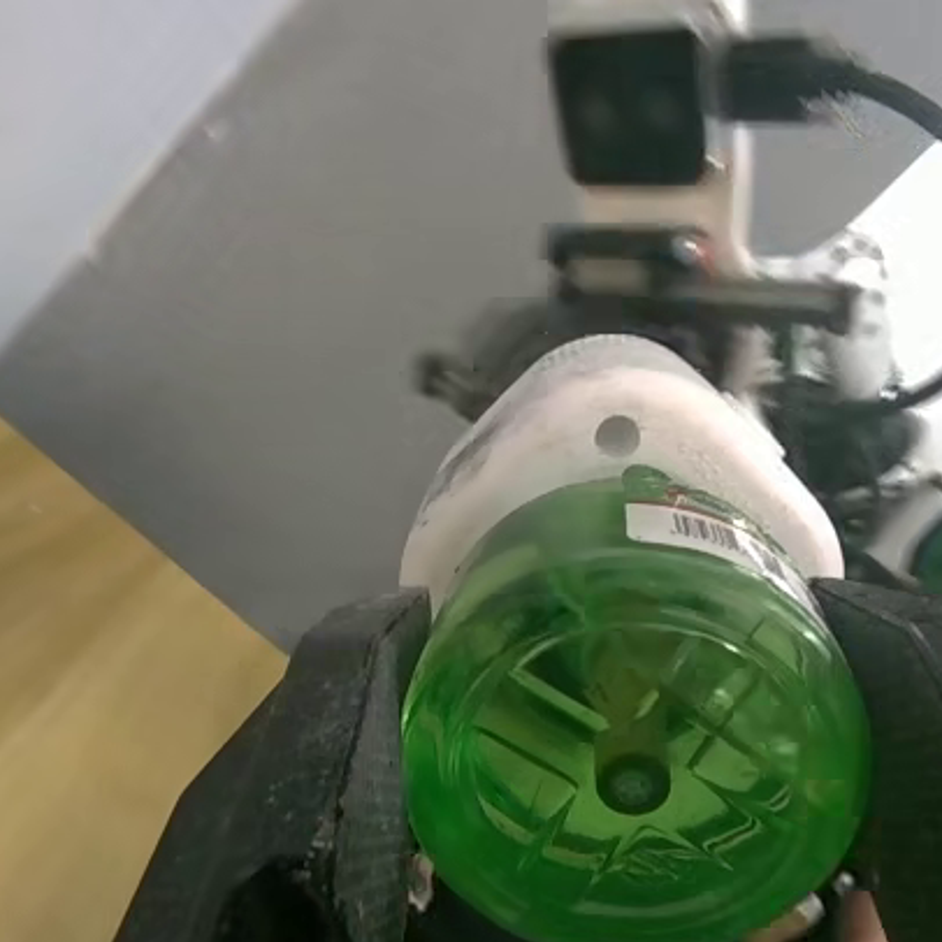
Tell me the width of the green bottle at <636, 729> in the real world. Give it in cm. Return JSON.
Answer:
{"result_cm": 4.2}
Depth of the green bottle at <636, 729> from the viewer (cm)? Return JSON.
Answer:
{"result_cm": 8.1}
